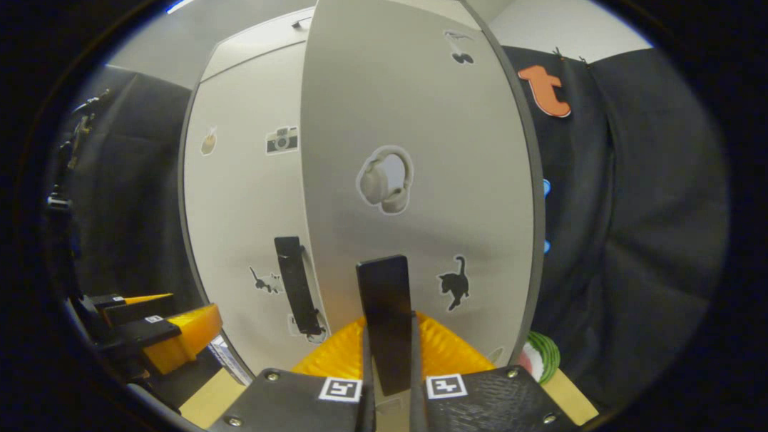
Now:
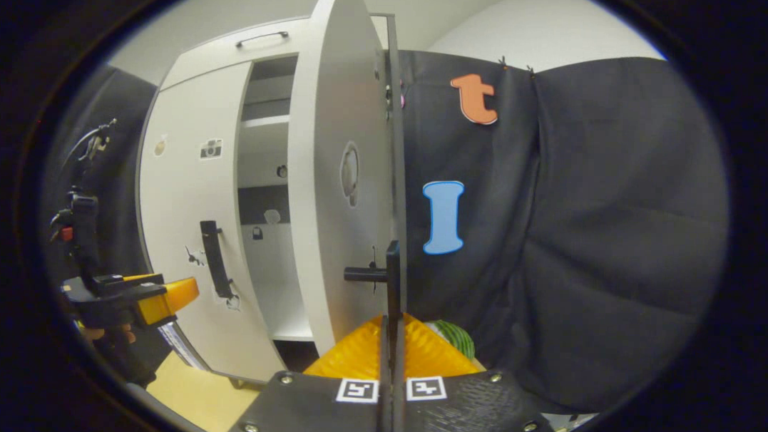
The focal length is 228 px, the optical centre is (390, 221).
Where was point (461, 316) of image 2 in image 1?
[543, 322]
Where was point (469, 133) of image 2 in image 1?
[549, 127]
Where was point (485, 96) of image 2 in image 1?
[555, 88]
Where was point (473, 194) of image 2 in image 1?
[560, 193]
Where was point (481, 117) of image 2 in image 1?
[556, 109]
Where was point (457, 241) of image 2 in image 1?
[545, 244]
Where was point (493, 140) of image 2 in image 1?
[571, 134]
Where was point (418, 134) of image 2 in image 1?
hidden
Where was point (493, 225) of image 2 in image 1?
[578, 225]
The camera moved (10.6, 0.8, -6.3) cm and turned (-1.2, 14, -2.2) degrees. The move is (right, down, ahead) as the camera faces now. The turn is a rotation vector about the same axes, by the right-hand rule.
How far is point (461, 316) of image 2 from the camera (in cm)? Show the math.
Same point in image 1: (543, 322)
Lens distortion: too large to triangulate
Estimated depth ~ 94.8 cm
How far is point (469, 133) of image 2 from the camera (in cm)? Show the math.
Same point in image 1: (549, 127)
Lens distortion: too large to triangulate
Estimated depth ~ 75.6 cm
